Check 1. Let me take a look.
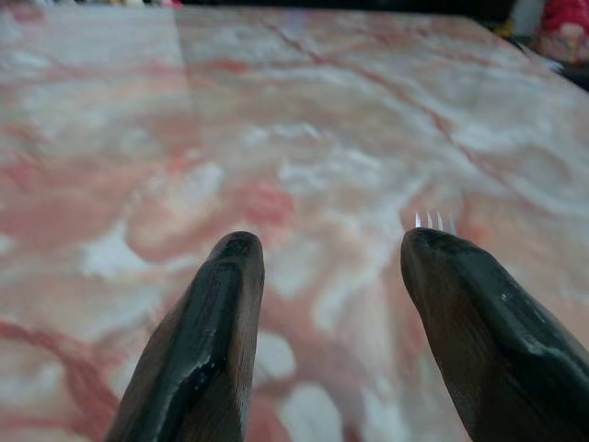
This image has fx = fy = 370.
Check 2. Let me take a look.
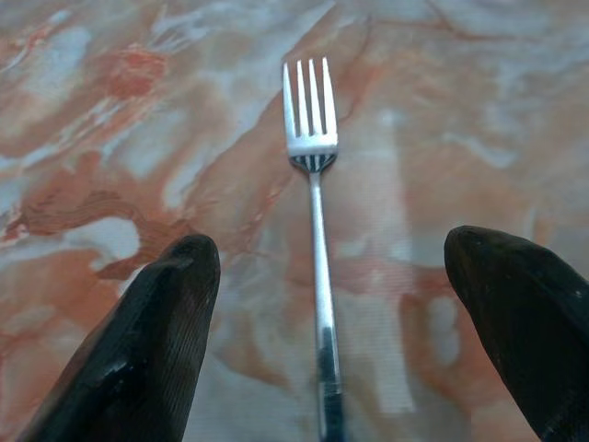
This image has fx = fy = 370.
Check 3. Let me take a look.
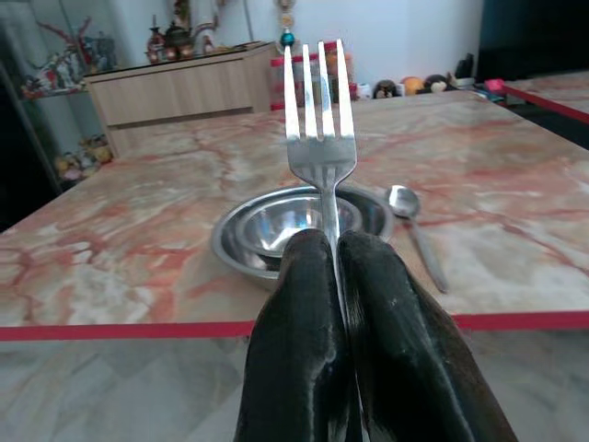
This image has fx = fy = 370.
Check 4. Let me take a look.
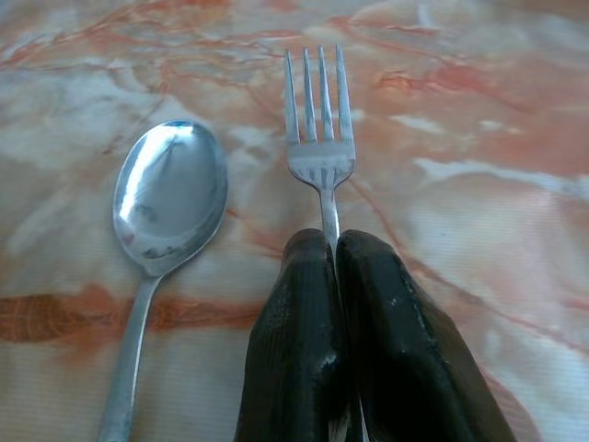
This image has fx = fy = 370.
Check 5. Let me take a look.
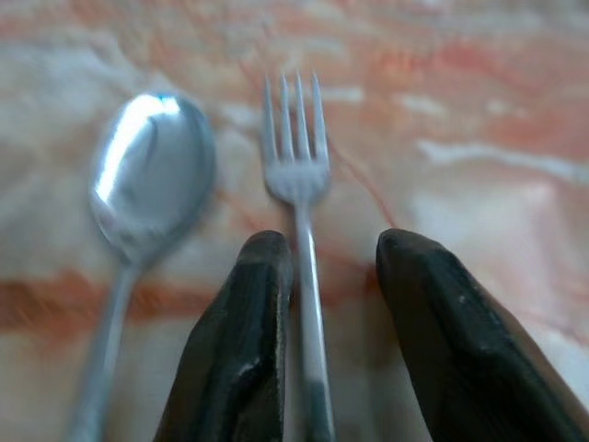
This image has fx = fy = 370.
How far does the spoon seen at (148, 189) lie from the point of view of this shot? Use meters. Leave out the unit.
0.118
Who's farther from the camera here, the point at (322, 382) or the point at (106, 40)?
point at (106, 40)
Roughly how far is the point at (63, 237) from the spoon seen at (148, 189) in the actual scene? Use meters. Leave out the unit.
0.034
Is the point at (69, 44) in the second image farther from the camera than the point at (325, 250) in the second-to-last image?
Yes
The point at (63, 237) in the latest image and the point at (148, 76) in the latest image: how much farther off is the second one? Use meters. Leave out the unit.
0.056
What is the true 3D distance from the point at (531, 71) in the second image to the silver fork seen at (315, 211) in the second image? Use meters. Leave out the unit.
0.132
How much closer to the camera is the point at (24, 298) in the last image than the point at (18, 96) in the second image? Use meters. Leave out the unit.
0.106
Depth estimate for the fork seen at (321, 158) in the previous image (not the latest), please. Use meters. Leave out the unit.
0.142
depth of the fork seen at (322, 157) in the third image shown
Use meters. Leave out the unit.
0.127
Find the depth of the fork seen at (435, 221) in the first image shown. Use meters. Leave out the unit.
0.236
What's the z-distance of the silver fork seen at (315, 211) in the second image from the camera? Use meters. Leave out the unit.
0.156
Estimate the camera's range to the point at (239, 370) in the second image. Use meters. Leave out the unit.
0.133
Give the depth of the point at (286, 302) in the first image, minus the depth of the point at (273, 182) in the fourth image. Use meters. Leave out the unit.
0.036
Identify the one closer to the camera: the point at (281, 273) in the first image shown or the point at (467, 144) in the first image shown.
point at (281, 273) in the first image shown
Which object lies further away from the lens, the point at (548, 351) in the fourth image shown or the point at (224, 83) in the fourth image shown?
point at (224, 83) in the fourth image shown
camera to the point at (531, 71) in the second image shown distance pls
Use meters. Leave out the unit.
0.183
